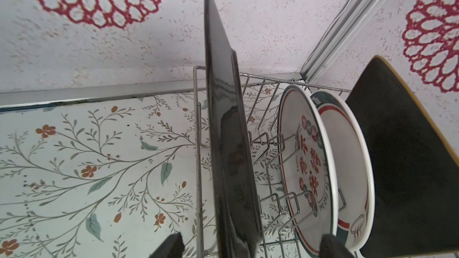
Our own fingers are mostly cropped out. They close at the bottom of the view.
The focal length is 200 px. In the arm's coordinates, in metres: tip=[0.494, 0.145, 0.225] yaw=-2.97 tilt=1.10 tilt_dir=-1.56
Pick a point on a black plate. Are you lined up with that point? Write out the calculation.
Black plate: pixel (223, 94)
Going straight down, the gripper lands at: (245, 248)
Offset right in the picture ~ -0.022 m
Offset up in the picture ~ 0.072 m
Picture right, in the arm's axes = (cos(yaw), sin(yaw)) = (cos(-2.97), sin(-2.97)) = (-0.985, -0.171)
Picture up, in the arm's axes = (-sin(yaw), cos(yaw)) = (0.171, -0.985)
Move = offset right * picture right + offset up * picture up = -0.022 * (-0.985, -0.171) + 0.072 * (0.171, -0.985) = (0.034, -0.067) m
New position = tip + move = (0.494, 0.145) + (0.034, -0.067) = (0.528, 0.078) m
Distance to move = sqrt(0.034**2 + (-0.067)**2) = 0.075 m
Lined up (within 0.02 m)? 0.075 >= 0.02, so no
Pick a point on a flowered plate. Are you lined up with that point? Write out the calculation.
Flowered plate: pixel (342, 128)
Going straight down, the gripper lands at: (245, 248)
Offset right in the picture ~ 0.131 m
Offset up in the picture ~ 0.128 m
Picture right, in the arm's axes = (cos(yaw), sin(yaw)) = (cos(-2.97), sin(-2.97)) = (-0.985, -0.171)
Picture up, in the arm's axes = (-sin(yaw), cos(yaw)) = (0.171, -0.985)
Move = offset right * picture right + offset up * picture up = 0.131 * (-0.985, -0.171) + 0.128 * (0.171, -0.985) = (-0.107, -0.148) m
New position = tip + move = (0.494, 0.145) + (-0.107, -0.148) = (0.387, -0.003) m
Distance to move = sqrt((-0.107)**2 + (-0.148)**2) = 0.183 m
Lined up (within 0.02 m)? 0.183 >= 0.02, so no
